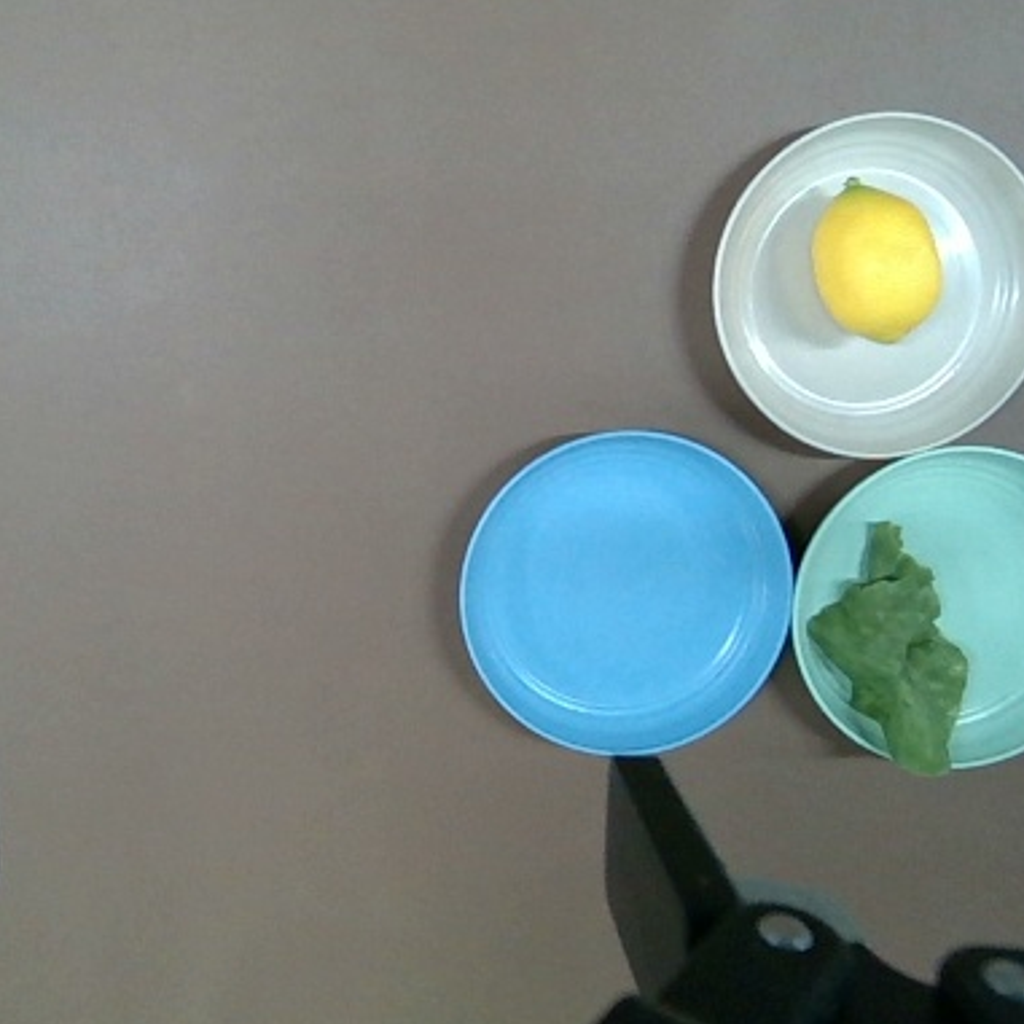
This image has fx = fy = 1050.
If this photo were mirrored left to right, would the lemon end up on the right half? No
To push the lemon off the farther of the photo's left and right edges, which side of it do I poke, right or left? Right
